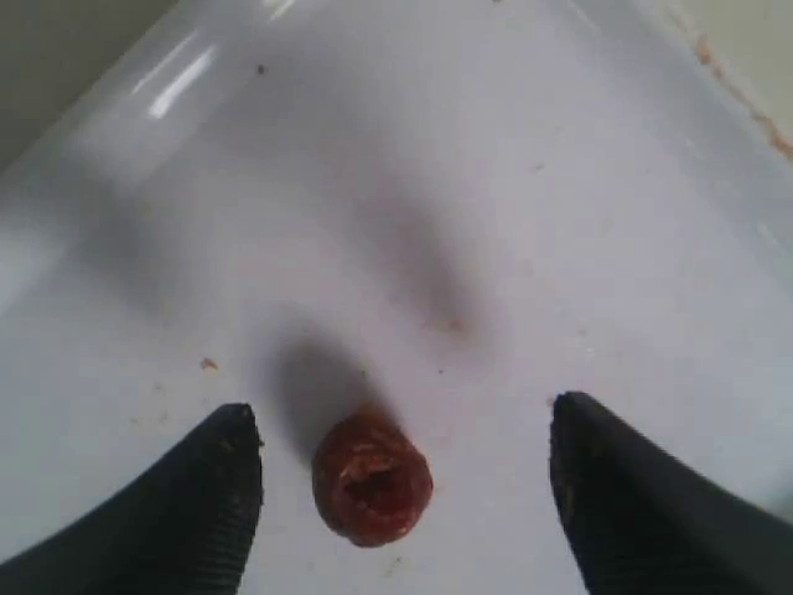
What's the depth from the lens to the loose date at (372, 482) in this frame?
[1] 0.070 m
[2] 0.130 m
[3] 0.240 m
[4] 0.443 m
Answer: 2
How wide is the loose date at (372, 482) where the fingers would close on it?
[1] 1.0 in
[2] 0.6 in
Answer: 1
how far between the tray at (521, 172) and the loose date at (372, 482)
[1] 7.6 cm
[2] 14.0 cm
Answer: 1
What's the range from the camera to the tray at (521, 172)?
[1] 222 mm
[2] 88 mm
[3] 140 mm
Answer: 3
